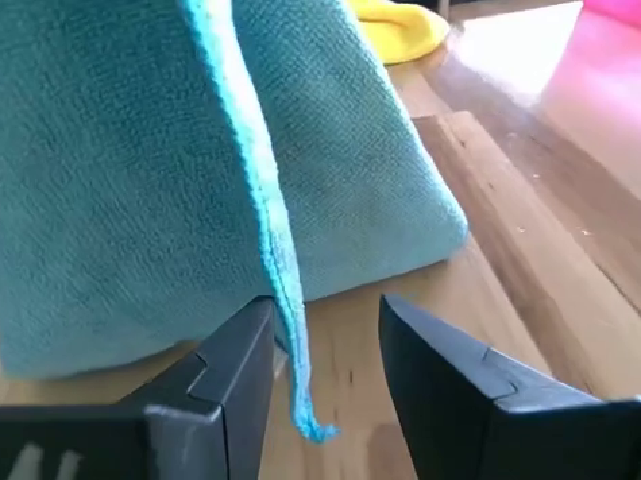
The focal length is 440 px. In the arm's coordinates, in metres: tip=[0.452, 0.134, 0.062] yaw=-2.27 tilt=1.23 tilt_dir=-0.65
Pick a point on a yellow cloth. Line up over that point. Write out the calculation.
Yellow cloth: pixel (406, 30)
Going straight down, the gripper lands at: (349, 438)
Error right in the picture ≈ 0.087 m
Error up in the picture ≈ 0.340 m
Picture right, in the arm's axes = (cos(yaw), sin(yaw)) = (cos(-2.27), sin(-2.27)) = (-0.644, -0.765)
Picture up, in the arm's axes = (-sin(yaw), cos(yaw)) = (0.765, -0.644)
Move = error right · picture right + error up · picture up = 0.087 · (-0.644, -0.765) + 0.340 · (0.765, -0.644) = (0.204, -0.286) m
Goal = tip + move = (0.452, 0.134) + (0.204, -0.286) = (0.656, -0.152) m
Distance to move = √(0.204² + (-0.286)²) = 0.351 m
Lined up before the move (within 0.02 m)? 0.351 ≥ 0.02, so no
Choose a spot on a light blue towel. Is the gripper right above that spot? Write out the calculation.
Light blue towel: pixel (127, 109)
Going straight down, the gripper lands at: (349, 438)
Error right in the picture ≈ -0.050 m
Error up in the picture ≈ 0.042 m
Picture right, in the arm's axes = (cos(yaw), sin(yaw)) = (cos(-2.27), sin(-2.27)) = (-0.644, -0.765)
Picture up, in the arm's axes = (-sin(yaw), cos(yaw)) = (0.765, -0.644)
Move = error right · picture right + error up · picture up = -0.050 · (-0.644, -0.765) + 0.042 · (0.765, -0.644) = (0.064, 0.011) m
Goal = tip + move = (0.452, 0.134) + (0.064, 0.011) = (0.516, 0.145) m
Distance to move = √(0.064² + 0.011²) = 0.065 m
Lined up (within 0.02 m)? 0.065 ≥ 0.02, so no
